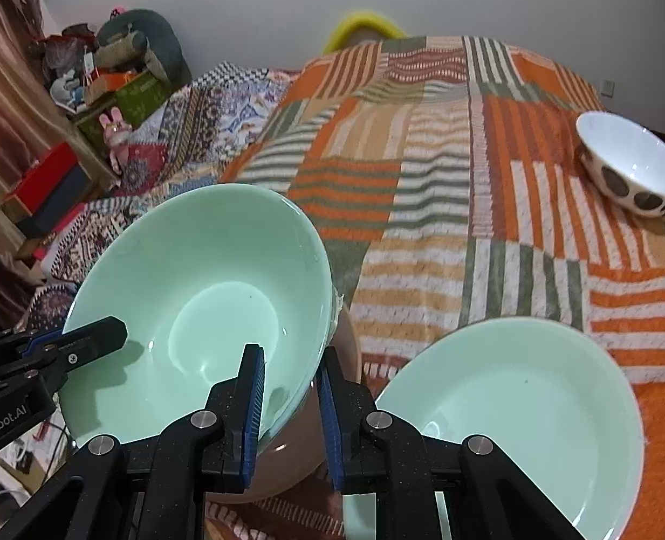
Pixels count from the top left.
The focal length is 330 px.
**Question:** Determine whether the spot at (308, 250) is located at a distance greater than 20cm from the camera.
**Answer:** no

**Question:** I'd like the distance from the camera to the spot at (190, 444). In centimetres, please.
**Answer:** about 6cm

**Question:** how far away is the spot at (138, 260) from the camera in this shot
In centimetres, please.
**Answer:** about 17cm

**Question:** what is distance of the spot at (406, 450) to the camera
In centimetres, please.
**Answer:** about 7cm

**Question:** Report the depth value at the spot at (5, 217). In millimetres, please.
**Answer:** about 884mm

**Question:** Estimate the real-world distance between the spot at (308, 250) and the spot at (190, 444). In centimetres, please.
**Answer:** about 9cm

